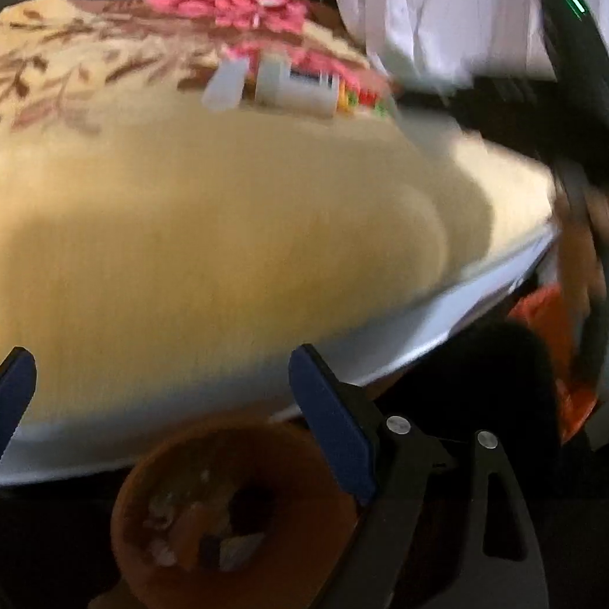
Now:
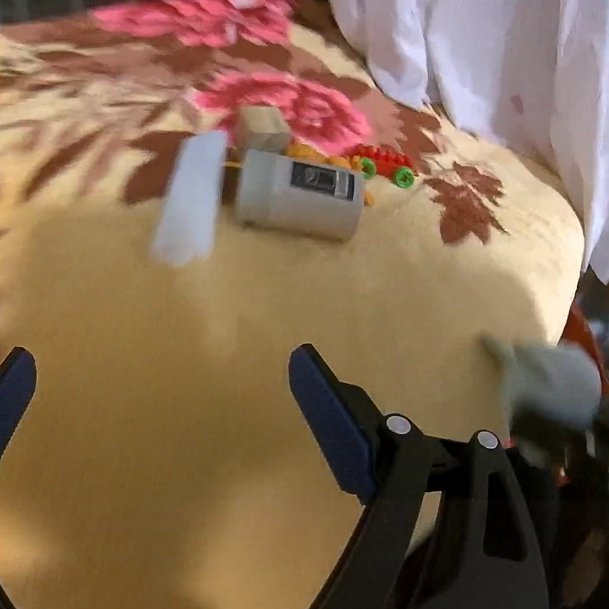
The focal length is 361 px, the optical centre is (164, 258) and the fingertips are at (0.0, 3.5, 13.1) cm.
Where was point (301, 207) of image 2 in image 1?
[298, 92]
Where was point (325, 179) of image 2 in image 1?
[312, 76]
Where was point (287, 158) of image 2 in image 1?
[288, 65]
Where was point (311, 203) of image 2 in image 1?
[304, 90]
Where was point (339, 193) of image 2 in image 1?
[322, 84]
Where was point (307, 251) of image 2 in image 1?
[302, 120]
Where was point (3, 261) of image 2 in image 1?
[94, 105]
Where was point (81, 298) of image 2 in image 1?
[153, 118]
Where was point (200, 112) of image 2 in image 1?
[230, 58]
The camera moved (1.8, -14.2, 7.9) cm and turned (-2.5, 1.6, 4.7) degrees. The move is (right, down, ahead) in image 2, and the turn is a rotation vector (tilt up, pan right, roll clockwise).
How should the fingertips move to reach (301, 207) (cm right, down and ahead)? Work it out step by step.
Match in image 1: (298, 92)
Lens distortion: too large to triangulate
Estimated depth: about 20.0 cm
Right of the camera: about 8.1 cm
Down from the camera: about -3.0 cm
Offset = (right, down, depth) - fingertips = (8.1, -3.0, 20.0) - (0.0, 3.5, 13.1) = (8.1, -6.5, 6.9) cm
Between the fingers? no
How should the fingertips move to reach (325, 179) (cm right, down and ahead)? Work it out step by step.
Match in image 1: (312, 76)
Lens distortion: too large to triangulate
Estimated depth: about 19.5 cm
Right of the camera: about 9.5 cm
Down from the camera: about -4.7 cm
Offset = (right, down, depth) - fingertips = (9.5, -4.7, 19.5) - (0.0, 3.5, 13.1) = (9.5, -8.2, 6.4) cm
Between the fingers? no
